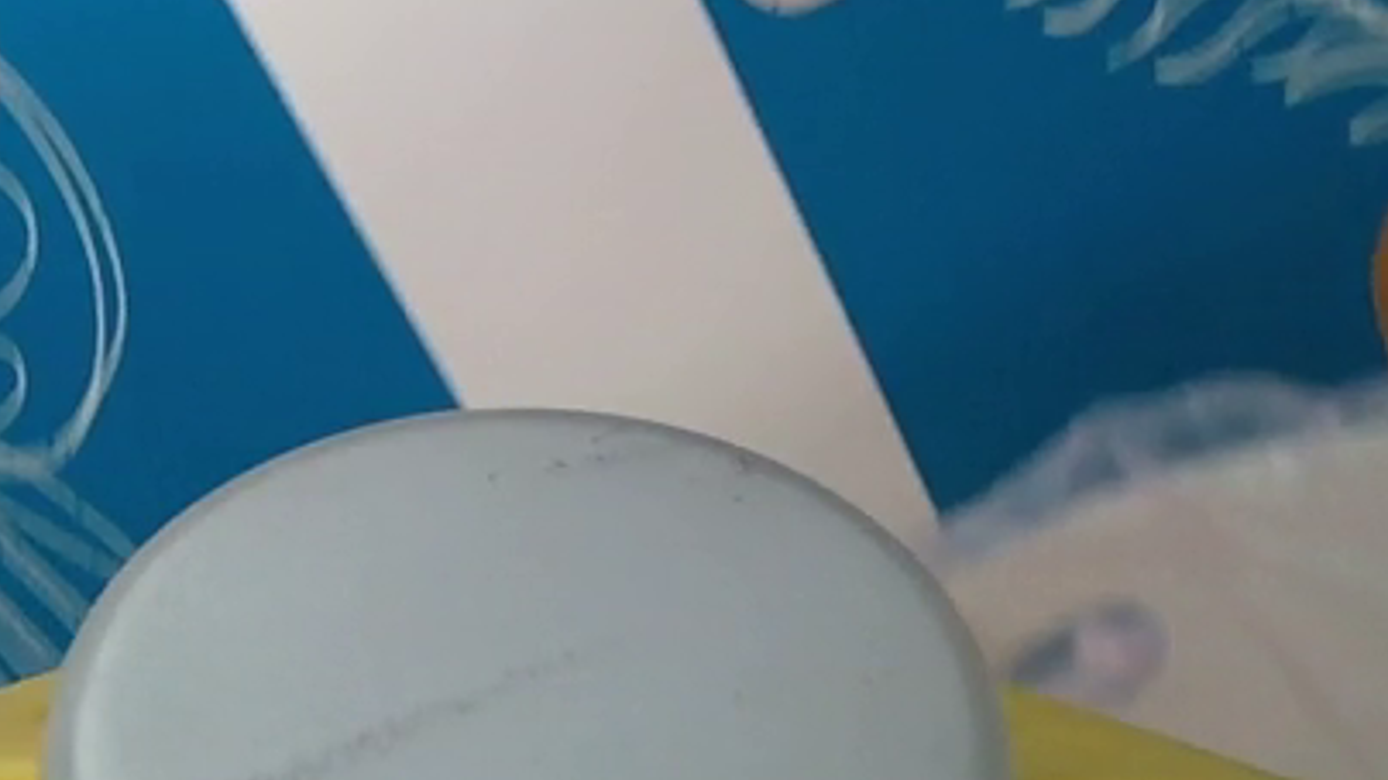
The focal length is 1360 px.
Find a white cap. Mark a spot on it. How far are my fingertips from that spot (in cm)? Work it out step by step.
Where the fingertips would meet: pixel (527, 709), depth ≈ 9.4 cm
White cap: pixel (496, 733), depth ≈ 5.8 cm
Forward = object depth − fingertip depth = 5.8 − 9.4 = -3.6 cm
Right of the fingertips ≈ -0.2 cm
Down from the fingertips ≈ -1.2 cm
Straight-line distance = √(forward² + right² + down²) = √((-3.6)² + (-0.2)² + (-1.2)²) = 3.8 cm
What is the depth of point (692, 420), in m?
0.44
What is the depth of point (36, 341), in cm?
44.1
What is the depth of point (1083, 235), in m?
0.41
